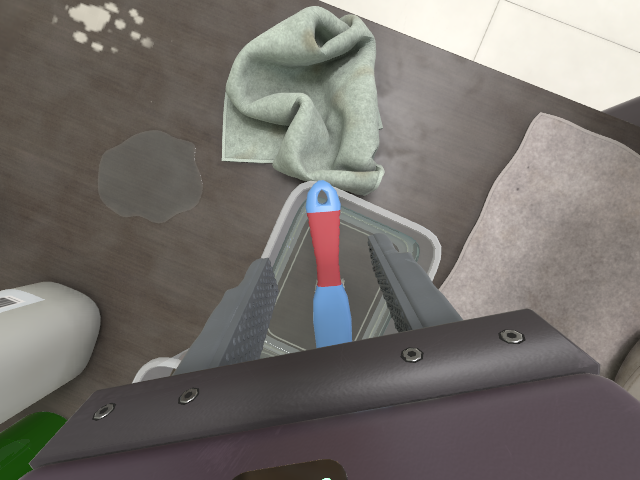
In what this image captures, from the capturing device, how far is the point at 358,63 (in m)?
0.27

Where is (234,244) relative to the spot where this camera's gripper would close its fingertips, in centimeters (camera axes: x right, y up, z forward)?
(-8.9, 1.0, 12.7)

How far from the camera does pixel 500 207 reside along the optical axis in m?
0.29

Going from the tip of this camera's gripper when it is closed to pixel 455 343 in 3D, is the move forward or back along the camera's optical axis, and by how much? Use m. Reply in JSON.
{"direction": "back", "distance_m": 0.120}

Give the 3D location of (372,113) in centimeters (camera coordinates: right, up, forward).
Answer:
(4.5, 11.0, 26.3)

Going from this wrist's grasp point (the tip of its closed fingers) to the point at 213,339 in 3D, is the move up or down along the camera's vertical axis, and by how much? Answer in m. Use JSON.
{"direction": "down", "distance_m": 0.021}

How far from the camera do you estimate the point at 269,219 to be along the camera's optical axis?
0.31 m

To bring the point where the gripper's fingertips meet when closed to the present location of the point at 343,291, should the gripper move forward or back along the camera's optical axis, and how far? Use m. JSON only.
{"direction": "forward", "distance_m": 0.065}

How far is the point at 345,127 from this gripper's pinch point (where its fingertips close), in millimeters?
144

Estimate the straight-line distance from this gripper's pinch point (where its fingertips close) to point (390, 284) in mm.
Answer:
72

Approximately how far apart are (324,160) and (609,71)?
4.098ft

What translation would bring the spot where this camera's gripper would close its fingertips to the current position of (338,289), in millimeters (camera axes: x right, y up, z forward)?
(14, -26, 62)

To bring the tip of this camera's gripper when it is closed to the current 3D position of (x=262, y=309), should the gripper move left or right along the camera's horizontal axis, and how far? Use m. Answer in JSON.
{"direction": "left", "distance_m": 0.029}

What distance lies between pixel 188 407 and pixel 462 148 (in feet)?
1.02

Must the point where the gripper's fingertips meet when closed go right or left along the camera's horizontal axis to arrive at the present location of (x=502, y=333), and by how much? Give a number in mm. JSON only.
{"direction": "right", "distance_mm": 37}

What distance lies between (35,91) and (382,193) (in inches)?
14.48

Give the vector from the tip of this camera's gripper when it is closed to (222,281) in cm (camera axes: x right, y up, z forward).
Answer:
(-10.3, -2.8, 13.1)

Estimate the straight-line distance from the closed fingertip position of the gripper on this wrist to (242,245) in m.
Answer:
0.15

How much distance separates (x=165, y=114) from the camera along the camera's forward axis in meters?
0.30

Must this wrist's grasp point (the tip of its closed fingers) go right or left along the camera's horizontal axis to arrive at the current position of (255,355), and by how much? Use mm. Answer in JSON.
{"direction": "left", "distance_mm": 28}
